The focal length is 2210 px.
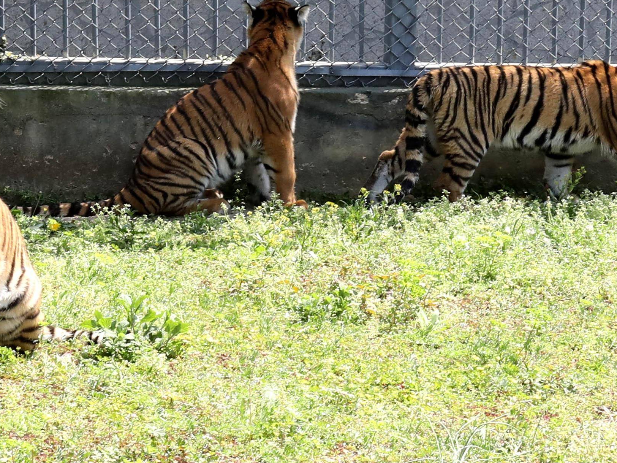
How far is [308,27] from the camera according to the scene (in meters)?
21.7

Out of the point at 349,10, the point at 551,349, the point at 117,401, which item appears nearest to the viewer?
the point at 117,401

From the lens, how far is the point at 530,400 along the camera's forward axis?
854 centimetres

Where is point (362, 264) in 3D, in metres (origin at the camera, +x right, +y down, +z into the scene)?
(0.30, 0.18, 12.20)

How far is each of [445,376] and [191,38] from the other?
12.3 meters

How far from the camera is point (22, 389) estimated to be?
8.22 m

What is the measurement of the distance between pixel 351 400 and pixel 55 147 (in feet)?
27.7

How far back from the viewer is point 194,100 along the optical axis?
1617 centimetres

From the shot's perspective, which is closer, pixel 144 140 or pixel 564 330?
pixel 564 330

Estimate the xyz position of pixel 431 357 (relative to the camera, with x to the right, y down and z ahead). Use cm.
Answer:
(52, 53, 929)

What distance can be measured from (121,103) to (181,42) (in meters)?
4.72

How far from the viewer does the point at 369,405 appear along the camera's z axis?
826 cm

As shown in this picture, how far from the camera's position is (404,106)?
17.1m

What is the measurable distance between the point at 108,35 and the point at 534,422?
13.0 metres

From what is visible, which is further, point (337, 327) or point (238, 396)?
point (337, 327)

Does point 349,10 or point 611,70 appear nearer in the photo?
point 611,70

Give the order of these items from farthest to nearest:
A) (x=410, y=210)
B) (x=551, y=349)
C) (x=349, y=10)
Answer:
(x=349, y=10)
(x=410, y=210)
(x=551, y=349)

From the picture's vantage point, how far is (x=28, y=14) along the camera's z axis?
63.8ft

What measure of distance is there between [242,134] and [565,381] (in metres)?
7.36

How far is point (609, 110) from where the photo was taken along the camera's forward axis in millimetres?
17064

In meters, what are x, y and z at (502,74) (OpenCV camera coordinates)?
(1.49, -1.20, 17.02)

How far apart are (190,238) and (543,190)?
4.80 m

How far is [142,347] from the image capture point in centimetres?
903
